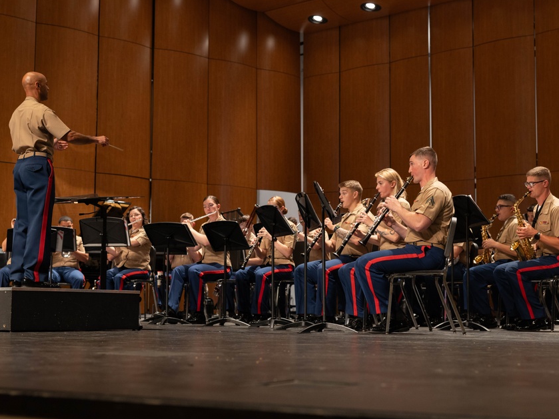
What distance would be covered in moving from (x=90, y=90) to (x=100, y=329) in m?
4.75

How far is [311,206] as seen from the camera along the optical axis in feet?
14.6

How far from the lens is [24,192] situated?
4024 mm

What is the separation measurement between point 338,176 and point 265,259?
11.8 ft

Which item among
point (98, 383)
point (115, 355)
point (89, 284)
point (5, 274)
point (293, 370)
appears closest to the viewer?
point (98, 383)

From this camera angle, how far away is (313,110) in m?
10.2

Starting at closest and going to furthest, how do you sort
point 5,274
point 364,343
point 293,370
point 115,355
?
point 293,370 → point 115,355 → point 364,343 → point 5,274

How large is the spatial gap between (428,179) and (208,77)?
5.32 m

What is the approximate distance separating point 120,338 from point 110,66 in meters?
6.03

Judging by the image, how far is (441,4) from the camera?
9.38m

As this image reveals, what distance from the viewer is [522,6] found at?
8737mm

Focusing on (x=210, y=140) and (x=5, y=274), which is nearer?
(x=5, y=274)

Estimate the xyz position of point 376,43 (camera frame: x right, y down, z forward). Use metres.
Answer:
(1.35, -2.32, 9.81)

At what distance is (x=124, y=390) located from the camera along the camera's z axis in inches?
44.7

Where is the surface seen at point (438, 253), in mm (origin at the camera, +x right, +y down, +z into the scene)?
(971, 268, 4299)

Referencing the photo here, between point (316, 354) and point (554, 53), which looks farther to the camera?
point (554, 53)

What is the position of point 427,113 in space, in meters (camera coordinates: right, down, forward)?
(1.97, -1.28, 9.36)

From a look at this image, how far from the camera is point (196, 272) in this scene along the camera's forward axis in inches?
254

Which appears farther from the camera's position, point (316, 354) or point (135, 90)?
point (135, 90)

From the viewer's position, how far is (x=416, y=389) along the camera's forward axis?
1.20 metres

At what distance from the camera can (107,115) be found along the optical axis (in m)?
8.31

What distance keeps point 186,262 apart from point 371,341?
4.21 meters

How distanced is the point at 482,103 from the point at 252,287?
4.09m
